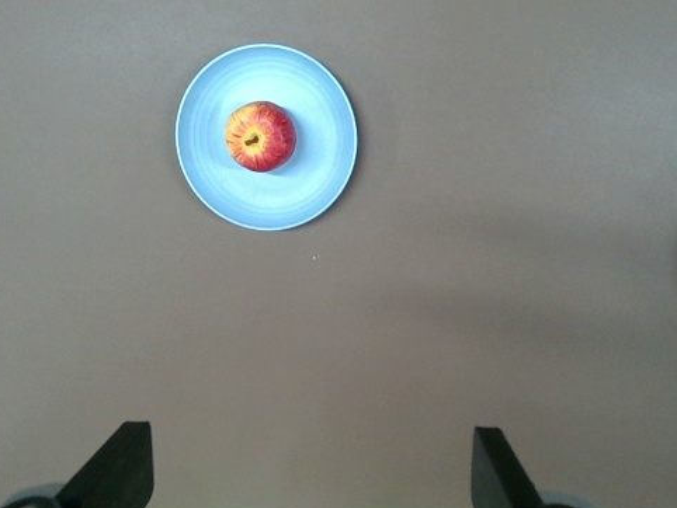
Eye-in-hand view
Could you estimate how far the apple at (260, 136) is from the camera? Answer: 559mm
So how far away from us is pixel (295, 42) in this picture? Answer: 593mm
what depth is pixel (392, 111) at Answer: 601mm
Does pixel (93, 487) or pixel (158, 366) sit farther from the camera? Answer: Pixel (158, 366)
